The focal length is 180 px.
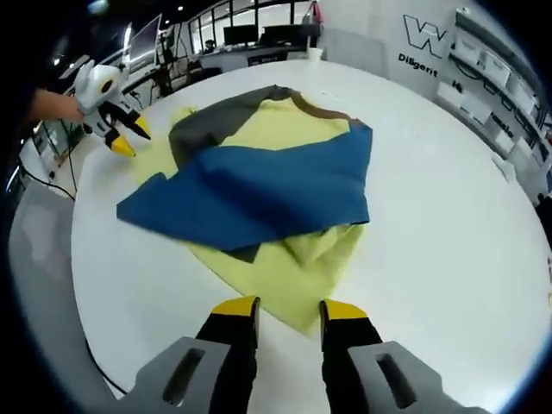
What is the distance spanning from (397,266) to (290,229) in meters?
0.100

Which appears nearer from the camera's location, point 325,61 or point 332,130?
point 332,130

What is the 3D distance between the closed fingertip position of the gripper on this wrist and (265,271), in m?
0.031

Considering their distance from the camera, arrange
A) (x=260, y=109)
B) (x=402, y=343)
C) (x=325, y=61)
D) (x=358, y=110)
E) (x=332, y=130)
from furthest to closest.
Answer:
(x=325, y=61) → (x=358, y=110) → (x=260, y=109) → (x=332, y=130) → (x=402, y=343)

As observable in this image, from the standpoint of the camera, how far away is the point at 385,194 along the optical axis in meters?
0.178

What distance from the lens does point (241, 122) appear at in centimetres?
25.0

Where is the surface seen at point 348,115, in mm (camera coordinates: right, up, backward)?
(112, 184, -282)

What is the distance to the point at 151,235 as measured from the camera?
149mm

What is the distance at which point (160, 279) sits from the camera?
0.413 ft

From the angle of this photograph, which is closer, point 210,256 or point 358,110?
point 210,256

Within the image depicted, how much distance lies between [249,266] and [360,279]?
8.7cm

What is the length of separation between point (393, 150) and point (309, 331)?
25.9cm

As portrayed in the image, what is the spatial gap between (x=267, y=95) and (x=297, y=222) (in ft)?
0.874

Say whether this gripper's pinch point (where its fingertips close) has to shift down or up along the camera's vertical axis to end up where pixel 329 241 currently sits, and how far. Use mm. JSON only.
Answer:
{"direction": "up", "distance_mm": 37}

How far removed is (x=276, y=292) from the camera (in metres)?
0.119

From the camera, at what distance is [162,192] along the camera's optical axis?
170mm

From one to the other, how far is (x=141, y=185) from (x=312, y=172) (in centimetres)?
21.5

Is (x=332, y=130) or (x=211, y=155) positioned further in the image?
(x=332, y=130)

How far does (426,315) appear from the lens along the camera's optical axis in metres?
0.107

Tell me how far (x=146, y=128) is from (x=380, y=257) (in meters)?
0.380

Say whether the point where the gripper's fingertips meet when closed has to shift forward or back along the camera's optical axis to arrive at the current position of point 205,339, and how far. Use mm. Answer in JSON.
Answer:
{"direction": "back", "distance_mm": 65}

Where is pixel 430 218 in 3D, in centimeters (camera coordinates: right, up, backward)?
(16.6, -0.3, -16.1)

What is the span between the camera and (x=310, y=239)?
0.131 metres

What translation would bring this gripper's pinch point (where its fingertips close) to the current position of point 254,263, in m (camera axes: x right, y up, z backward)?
(-0.035, 0.020, -0.005)

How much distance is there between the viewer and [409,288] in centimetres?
12.3

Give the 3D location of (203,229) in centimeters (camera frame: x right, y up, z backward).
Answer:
(-7.2, -1.2, -14.8)

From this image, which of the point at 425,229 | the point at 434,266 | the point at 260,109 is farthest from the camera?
the point at 260,109
